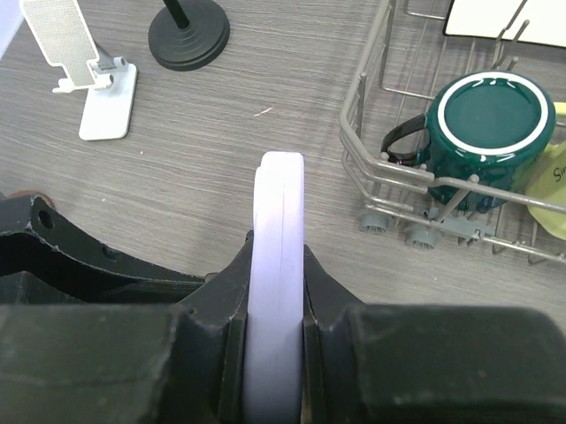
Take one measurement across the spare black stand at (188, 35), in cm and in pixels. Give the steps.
True size ≈ 11.1 cm
Edge pixels: (148, 35), (229, 35)
Size in the image = 229 - 148 = 81 px
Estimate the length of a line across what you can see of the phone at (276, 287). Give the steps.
True size ≈ 1.3 cm
Edge pixels: (250, 287), (303, 288)
Size in the image = √((303 - 250)² + (288 - 287)²) = 53 px
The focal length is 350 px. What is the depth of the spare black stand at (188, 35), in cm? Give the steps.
Distance from the camera = focal length × true size / size in the image = 350 × 11.1 / 81 = 48.0 cm
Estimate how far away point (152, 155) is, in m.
0.423
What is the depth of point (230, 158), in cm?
40.5
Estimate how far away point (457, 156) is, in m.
0.243
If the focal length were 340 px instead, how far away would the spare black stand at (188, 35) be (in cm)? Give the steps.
Distance from the camera = focal length × true size / size in the image = 340 × 11.1 / 81 = 46.6 cm
